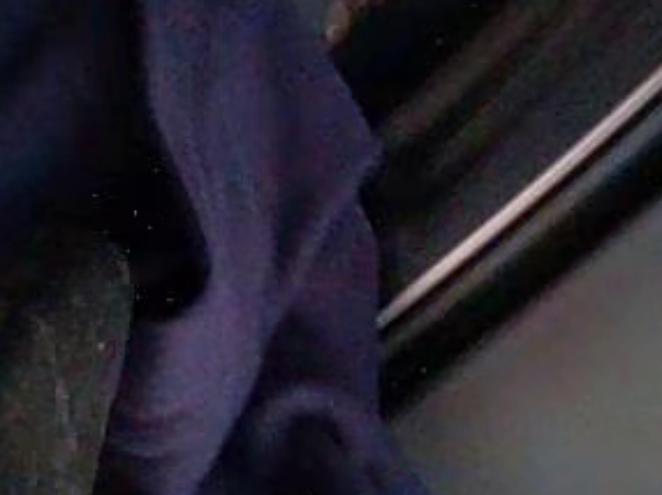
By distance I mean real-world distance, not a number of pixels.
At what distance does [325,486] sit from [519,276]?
5.4cm

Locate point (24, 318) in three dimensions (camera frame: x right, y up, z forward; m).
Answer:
(-0.024, -0.006, 0.075)

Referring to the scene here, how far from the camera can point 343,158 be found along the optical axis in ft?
0.547

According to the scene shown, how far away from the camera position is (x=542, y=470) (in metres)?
0.177

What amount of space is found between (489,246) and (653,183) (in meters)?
0.033

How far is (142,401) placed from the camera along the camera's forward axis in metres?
0.115

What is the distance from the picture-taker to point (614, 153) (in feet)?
0.541

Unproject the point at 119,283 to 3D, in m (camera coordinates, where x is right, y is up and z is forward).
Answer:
(-0.022, -0.004, 0.098)

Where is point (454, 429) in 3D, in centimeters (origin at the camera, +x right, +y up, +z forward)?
(2.4, -3.5, 18.1)

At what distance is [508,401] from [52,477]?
115 mm

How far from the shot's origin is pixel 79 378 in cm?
8.7

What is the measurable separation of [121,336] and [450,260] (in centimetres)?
9.2

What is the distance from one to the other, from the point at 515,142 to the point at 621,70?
2.4 cm

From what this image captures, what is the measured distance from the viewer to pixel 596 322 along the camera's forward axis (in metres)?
0.172

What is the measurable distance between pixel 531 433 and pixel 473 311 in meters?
0.025

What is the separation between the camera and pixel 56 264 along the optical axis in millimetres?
84

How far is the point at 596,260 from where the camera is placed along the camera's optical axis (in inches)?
6.72

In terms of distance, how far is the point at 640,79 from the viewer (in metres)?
0.160
